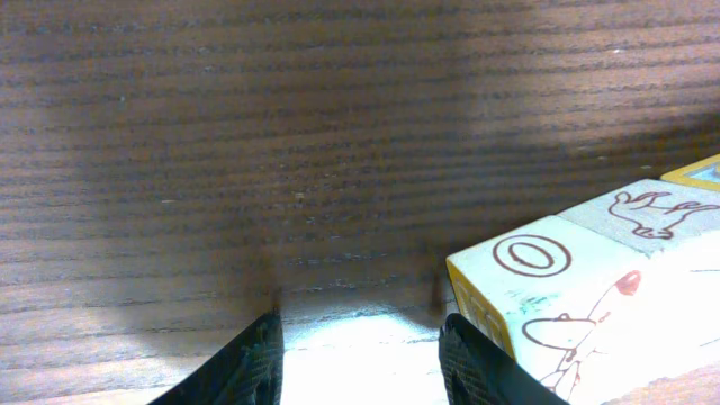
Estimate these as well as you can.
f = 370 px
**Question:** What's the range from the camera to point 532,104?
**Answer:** Looks like 0.089 m.

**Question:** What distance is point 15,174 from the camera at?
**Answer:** Somewhere near 0.080 m.

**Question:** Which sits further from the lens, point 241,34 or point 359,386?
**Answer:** It would be point 359,386.

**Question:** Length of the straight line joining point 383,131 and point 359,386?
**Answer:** roughly 0.071 m

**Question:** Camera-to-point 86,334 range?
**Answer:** Somewhere near 0.091 m.

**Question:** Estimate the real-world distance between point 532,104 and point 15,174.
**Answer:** approx 0.120 m

